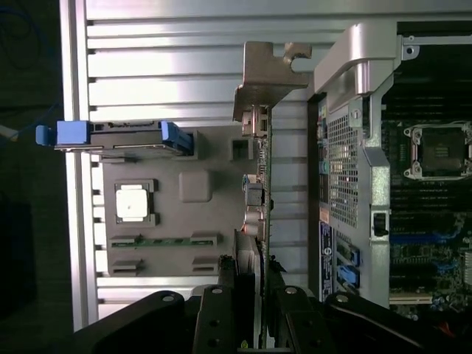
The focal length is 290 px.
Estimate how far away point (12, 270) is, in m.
1.25
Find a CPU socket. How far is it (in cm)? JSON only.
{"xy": [441, 147], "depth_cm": 38.5}
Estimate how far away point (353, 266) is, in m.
0.28
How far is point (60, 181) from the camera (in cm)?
124.4
